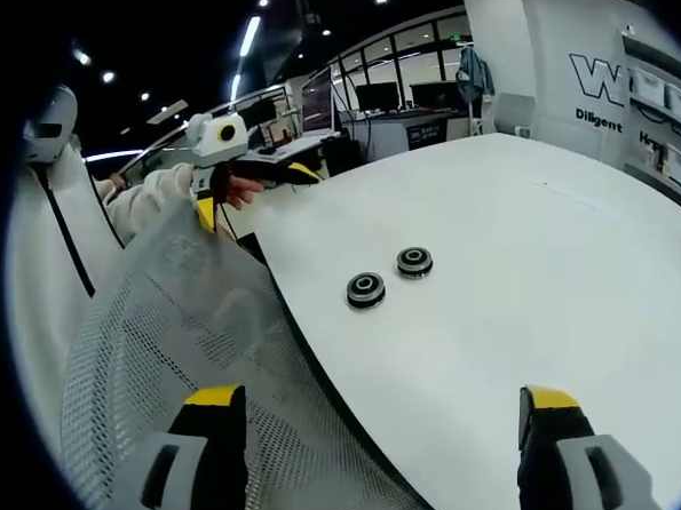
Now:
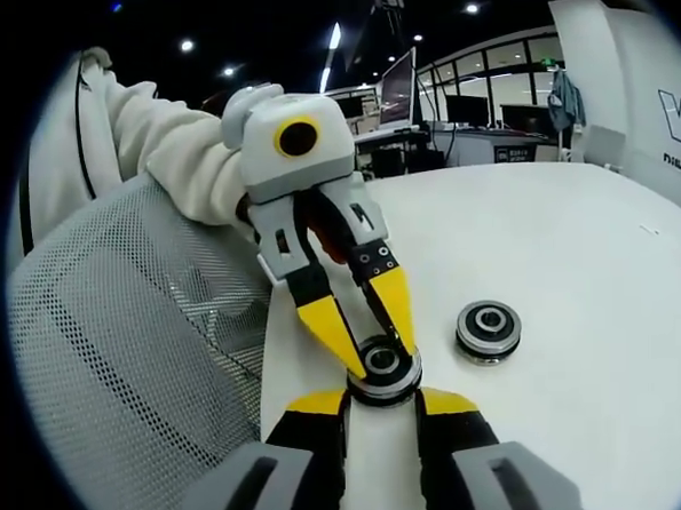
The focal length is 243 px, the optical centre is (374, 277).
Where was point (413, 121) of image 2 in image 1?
[335, 128]
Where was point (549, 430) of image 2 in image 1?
[461, 299]
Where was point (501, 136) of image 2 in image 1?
[413, 117]
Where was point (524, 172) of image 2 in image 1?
[436, 153]
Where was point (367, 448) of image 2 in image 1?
[373, 328]
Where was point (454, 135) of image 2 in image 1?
[370, 126]
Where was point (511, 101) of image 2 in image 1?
[420, 80]
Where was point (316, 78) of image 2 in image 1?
[227, 87]
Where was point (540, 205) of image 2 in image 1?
[444, 182]
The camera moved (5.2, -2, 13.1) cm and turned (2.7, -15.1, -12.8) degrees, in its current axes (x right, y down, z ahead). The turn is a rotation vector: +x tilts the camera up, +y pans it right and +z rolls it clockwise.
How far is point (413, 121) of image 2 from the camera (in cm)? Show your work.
Same point in image 1: (335, 128)
Lens distortion: too large to triangulate
Depth ≈ 54.6 cm
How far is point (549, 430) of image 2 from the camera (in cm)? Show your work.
Same point in image 1: (461, 299)
Lens distortion: too large to triangulate
Depth ≈ 8.5 cm
